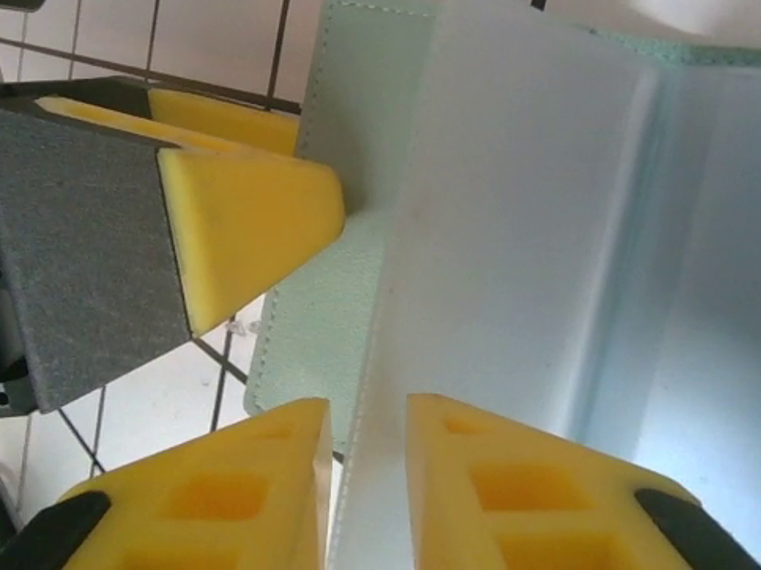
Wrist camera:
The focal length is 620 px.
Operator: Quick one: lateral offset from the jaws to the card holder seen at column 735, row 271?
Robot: My estimate is 0.069 metres to the right.
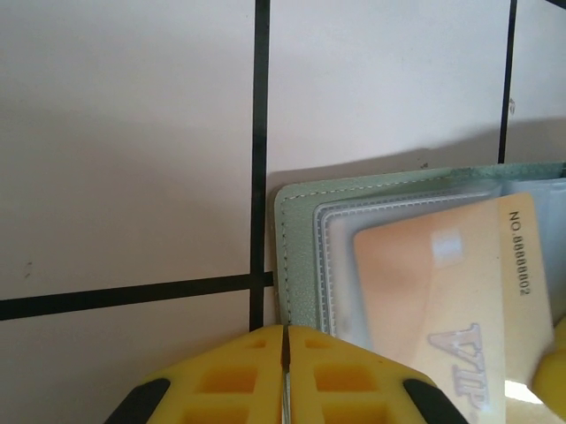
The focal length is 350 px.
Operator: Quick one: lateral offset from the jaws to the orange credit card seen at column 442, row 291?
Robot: My estimate is 0.047 metres to the right.
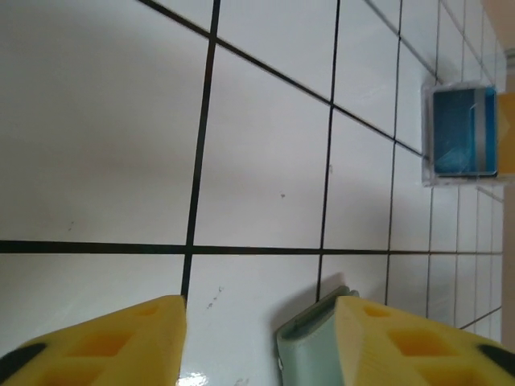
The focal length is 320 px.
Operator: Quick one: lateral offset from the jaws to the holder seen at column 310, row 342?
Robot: My estimate is 0.028 metres to the right.
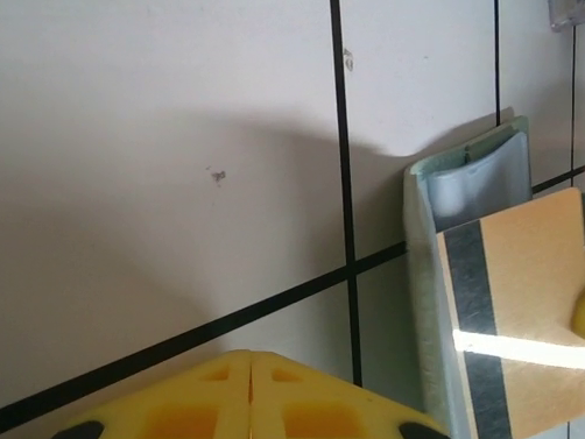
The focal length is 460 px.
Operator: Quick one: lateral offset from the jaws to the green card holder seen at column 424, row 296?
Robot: My estimate is 0.052 metres to the right.
